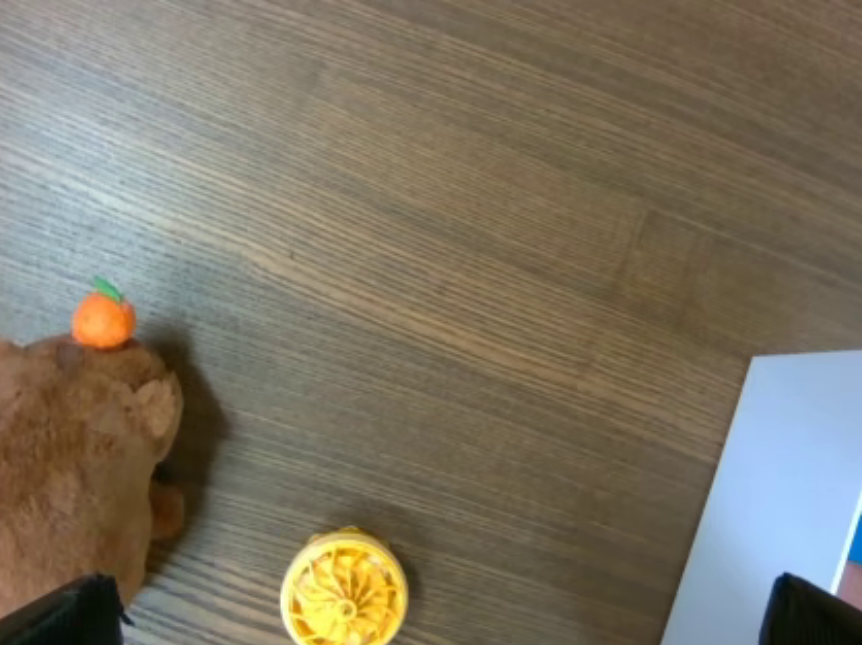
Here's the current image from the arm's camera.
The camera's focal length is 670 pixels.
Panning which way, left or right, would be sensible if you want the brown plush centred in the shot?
left

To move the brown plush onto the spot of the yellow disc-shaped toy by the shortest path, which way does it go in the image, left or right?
right

